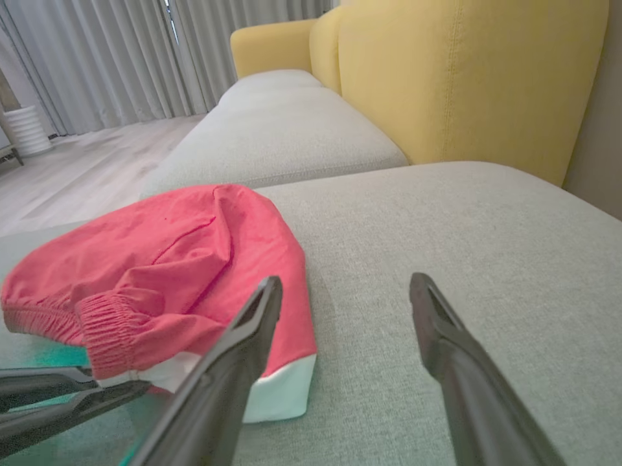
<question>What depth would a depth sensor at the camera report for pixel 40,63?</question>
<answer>125 inches</answer>
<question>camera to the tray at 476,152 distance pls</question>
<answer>no tray in this image</answer>
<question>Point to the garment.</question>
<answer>172,272</answer>
